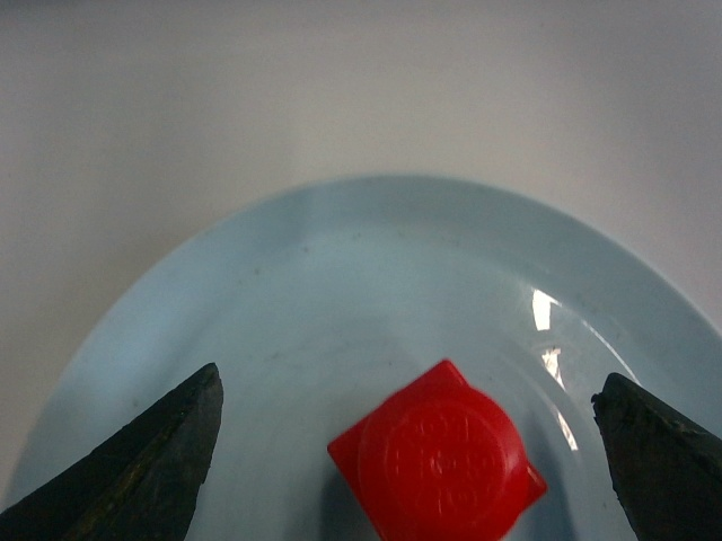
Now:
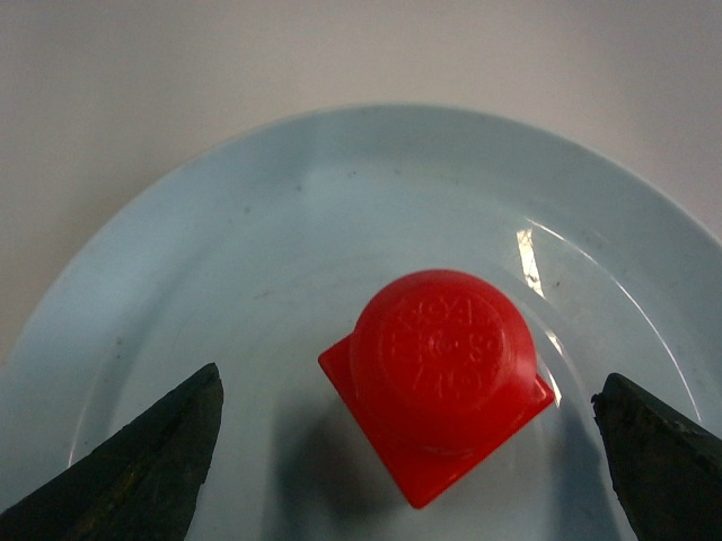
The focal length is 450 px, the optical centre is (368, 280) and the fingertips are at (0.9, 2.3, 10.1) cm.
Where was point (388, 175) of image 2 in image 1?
[392, 237]
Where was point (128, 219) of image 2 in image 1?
[143, 287]
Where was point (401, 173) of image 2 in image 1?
[404, 235]
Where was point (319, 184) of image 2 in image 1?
[325, 245]
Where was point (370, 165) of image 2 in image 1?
[374, 229]
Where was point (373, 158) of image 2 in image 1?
[377, 222]
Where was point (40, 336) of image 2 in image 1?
[63, 405]
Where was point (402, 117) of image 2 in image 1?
[403, 185]
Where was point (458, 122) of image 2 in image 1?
[459, 190]
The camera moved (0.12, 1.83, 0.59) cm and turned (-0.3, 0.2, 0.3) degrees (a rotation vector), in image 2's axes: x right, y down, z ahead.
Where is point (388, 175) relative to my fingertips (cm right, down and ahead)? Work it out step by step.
Match in image 1: (392, 237)
Lens distortion: small
With the camera's turn undone = (392, 237) rotated by (0.3, -0.2, -0.3) degrees = (390, 235)
Parallax in y = 235 - 175 = 60 px
Pixels from centre = 235 - 280 = -45 px
Depth = (focal length * move down - pixels from centre * move ahead) / parallax = (450 * 1.83 - (-45) * 0.59) / 60 = (823.5 - (-26.55)) / 60 = 850.05 / 60 = 14.2 cm
Right of the camera = (x - centre x) * depth / focal length = (388 - 368) * 14.2 / 450 = 0.6 cm
Down from the camera = (y - centre y) * depth / focal length = (175 - 280) * 14.2 / 450 = -3.3 cm
Offset = (right, down, depth) - fingertips = (0.6, -3.3, 14.2) - (0.9, 2.3, 10.1) = (-0.3, -5.6, 4.1) cm
Would the fingertips close on that exact spot? no
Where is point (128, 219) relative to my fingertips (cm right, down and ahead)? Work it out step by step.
Match in image 1: (143, 287)
Lens distortion: small
With the camera's turn undone = (143, 287) rotated by (0.3, -0.2, -0.3) degrees = (141, 286)
Parallax in y = 286 - 219 = 67 px
Pixels from centre = 286 - 280 = 6 px
Depth = (focal length * move down - pixels from centre * move ahead) / parallax = (450 * 1.83 - 6 * 0.59) / 67 = (823.5 - 3.54) / 67 = 819.96 / 67 = 12.2 cm
Right of the camera = (x - centre x) * depth / focal length = (128 - 368) * 12.2 / 450 = -6.5 cm
Down from the camera = (y - centre y) * depth / focal length = (219 - 280) * 12.2 / 450 = -1.7 cm
Offset = (right, down, depth) - fingertips = (-6.5, -1.7, 12.2) - (0.9, 2.3, 10.1) = (-7.4, -4.0, 2.1) cm
Would the fingertips close on that exact spot? no
